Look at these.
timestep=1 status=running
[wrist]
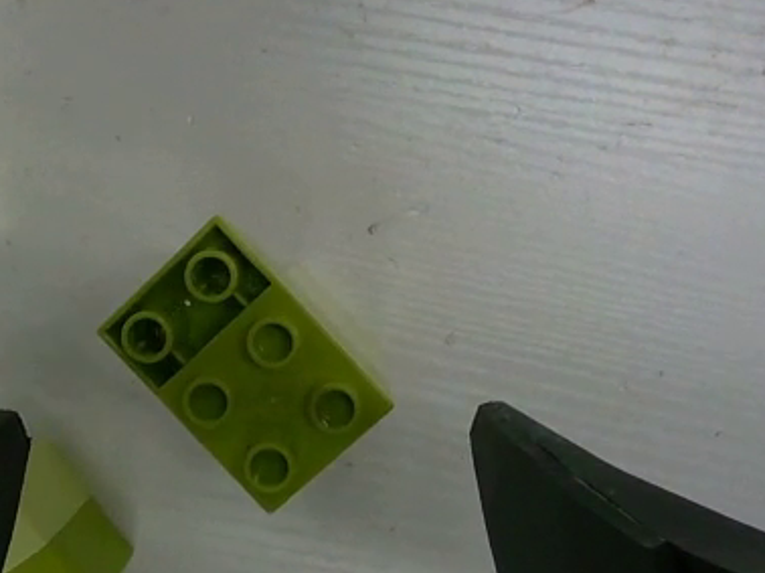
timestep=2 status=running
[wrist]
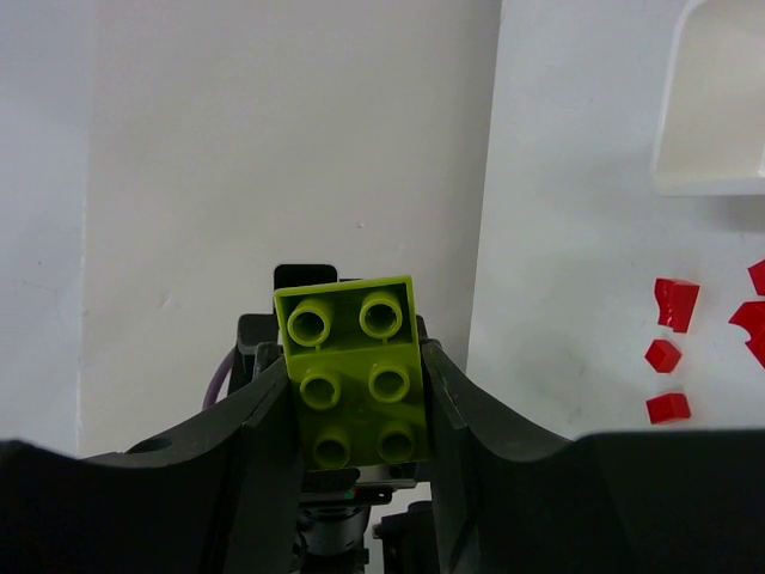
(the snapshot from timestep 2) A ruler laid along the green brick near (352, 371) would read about 4.5 cm.
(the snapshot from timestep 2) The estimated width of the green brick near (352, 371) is 3.1 cm.
